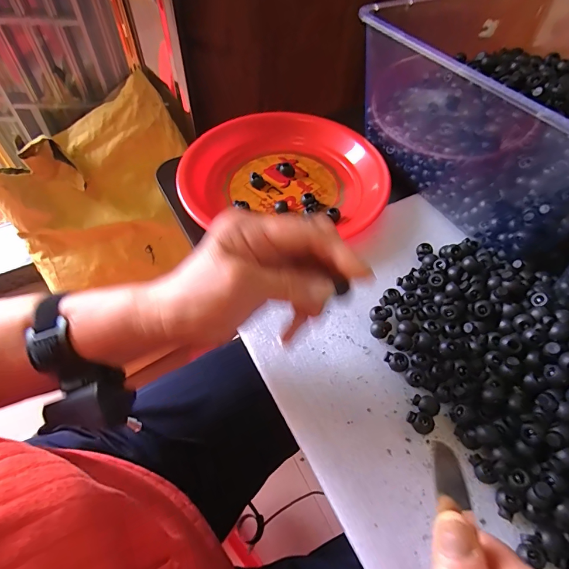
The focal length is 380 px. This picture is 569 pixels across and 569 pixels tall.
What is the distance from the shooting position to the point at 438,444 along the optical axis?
11.01 inches

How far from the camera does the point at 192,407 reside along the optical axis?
0.431 metres

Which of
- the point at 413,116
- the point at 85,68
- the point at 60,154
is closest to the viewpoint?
the point at 413,116

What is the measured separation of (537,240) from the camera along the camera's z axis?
0.344 m

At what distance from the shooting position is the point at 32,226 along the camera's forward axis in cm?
73.3

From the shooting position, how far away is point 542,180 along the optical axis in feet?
1.132

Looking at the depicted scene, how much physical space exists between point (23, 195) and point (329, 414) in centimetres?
75.0

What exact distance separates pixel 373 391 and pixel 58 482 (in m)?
0.219

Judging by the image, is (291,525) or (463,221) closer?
(463,221)

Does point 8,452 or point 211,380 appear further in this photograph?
point 211,380

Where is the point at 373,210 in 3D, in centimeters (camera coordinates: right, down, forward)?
(9.3, -7.8, 39.3)

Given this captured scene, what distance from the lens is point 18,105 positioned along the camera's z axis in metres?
0.764

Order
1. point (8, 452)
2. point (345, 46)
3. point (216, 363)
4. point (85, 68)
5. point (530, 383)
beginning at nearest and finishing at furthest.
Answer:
point (8, 452) < point (530, 383) < point (216, 363) < point (345, 46) < point (85, 68)

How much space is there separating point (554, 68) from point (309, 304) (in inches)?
14.69

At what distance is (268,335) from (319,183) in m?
0.207

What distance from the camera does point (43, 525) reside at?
18.4cm

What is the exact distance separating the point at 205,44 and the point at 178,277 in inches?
28.23

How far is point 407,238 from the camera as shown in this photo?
1.291 ft

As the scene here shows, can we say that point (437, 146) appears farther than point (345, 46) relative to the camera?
No

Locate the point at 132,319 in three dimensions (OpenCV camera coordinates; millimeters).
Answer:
(-101, 23, 250)

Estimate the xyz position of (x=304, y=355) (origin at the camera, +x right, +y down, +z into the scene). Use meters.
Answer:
(0.017, 0.060, 0.314)

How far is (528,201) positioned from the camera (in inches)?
13.87

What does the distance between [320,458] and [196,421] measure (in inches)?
7.93
